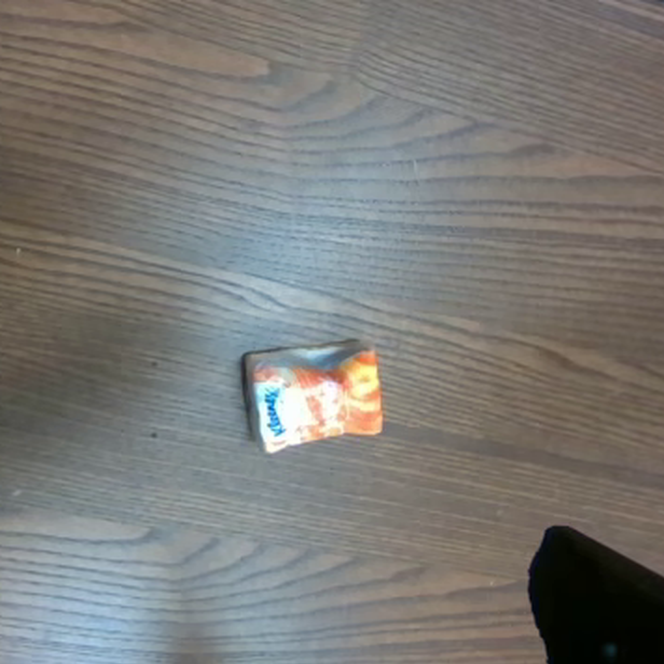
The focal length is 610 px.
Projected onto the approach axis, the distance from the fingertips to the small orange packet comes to 223 mm.
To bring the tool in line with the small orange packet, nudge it right.
